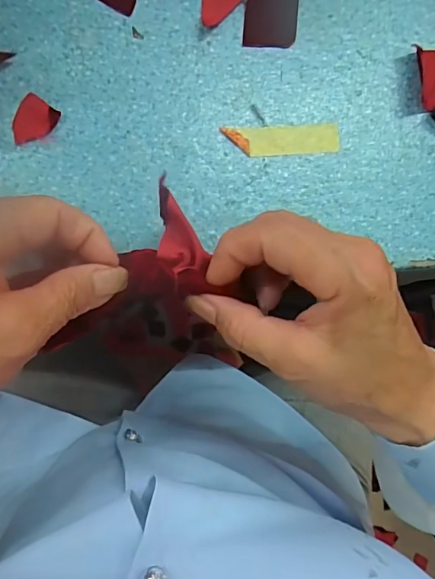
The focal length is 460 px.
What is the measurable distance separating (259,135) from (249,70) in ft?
0.13

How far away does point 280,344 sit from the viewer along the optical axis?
7.60 inches

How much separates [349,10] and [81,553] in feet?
1.09

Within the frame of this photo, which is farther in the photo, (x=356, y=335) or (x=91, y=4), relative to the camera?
(x=91, y=4)

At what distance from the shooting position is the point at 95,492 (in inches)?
9.80

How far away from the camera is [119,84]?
26.4 cm

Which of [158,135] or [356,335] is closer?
[356,335]

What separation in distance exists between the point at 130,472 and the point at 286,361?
0.378ft

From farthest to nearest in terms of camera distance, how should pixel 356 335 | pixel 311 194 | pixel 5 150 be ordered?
pixel 311 194, pixel 5 150, pixel 356 335

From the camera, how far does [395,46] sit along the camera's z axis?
0.955 feet

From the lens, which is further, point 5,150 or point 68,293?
point 5,150

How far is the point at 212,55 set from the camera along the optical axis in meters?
0.27

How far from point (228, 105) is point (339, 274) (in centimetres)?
14.7

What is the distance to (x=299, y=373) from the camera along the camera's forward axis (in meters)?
0.19

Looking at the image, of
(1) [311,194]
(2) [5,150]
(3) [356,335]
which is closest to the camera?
(3) [356,335]

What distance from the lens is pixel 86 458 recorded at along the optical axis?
0.29 m

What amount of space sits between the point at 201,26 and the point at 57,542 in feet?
0.93

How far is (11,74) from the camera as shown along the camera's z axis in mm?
254

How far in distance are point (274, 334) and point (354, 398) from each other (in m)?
0.04

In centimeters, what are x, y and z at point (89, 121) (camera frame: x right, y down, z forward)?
(-7.3, -9.6, 26.0)

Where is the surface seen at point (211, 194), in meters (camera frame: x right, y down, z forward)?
(-0.004, -0.056, 0.272)

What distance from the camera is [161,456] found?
264mm

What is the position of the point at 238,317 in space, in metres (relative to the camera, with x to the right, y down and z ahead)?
(0.009, 0.013, 0.204)
